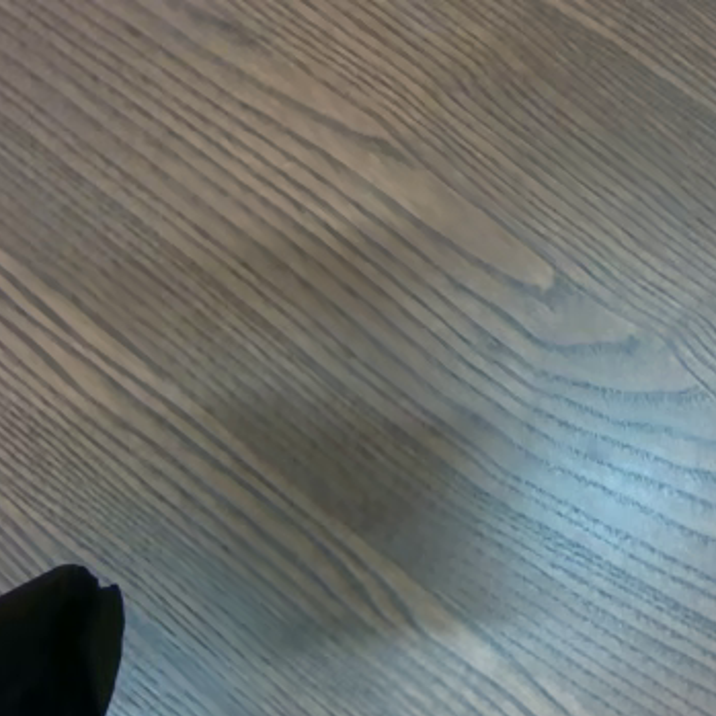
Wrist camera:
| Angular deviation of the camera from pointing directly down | 7° |
